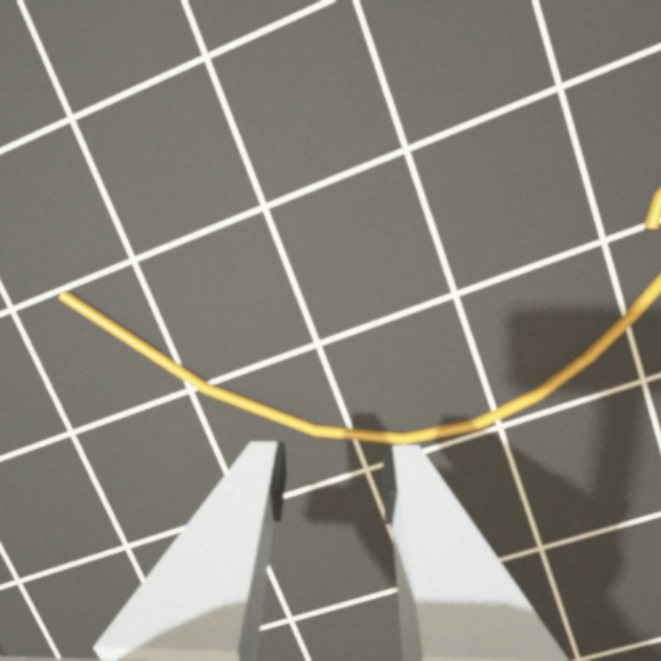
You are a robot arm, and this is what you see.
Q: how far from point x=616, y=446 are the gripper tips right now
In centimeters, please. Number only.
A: 12.2
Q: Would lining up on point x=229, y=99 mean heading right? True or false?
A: false
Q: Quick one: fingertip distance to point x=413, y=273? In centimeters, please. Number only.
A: 7.8
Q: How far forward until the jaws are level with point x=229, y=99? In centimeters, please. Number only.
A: 9.8
